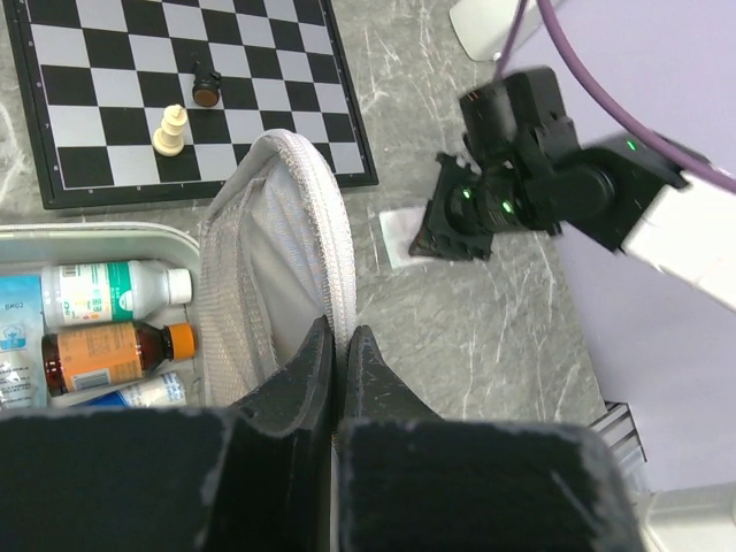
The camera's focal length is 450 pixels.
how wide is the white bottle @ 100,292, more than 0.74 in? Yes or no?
yes
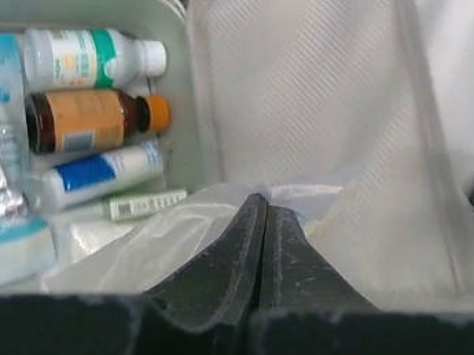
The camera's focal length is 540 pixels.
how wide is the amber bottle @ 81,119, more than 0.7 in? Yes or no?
yes
